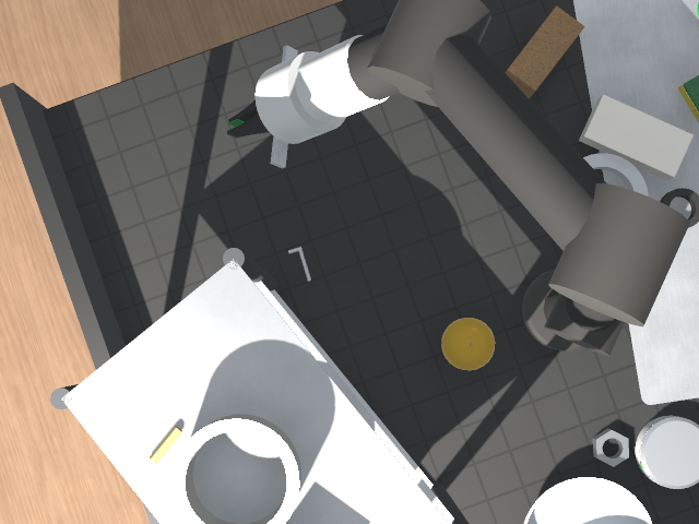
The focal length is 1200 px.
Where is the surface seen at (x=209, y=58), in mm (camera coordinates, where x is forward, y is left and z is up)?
(1492, 175, 254)

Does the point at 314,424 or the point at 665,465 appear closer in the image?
the point at 314,424

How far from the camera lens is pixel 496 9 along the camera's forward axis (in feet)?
4.920

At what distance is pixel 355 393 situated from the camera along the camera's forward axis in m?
1.462

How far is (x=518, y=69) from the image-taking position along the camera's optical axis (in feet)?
4.596

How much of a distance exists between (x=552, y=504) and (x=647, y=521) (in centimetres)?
11.2

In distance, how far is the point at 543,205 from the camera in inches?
35.93

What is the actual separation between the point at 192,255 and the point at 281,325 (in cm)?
55.3

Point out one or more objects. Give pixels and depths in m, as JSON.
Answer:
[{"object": "box", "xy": [636, 138], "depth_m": 1.458}, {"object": "can", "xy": [673, 452], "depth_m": 1.436}]

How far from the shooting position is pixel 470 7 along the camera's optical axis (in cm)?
97.9

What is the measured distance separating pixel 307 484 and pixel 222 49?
71.8 cm

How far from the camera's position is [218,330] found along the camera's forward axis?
94.5 centimetres

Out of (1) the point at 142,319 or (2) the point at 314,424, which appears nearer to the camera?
(2) the point at 314,424

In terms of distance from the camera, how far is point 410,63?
97.1cm

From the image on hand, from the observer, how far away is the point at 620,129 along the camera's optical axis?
1.458 m

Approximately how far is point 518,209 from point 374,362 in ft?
0.852

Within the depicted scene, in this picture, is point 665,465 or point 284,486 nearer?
point 284,486

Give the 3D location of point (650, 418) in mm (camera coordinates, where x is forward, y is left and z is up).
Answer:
(1473, -366, -191)
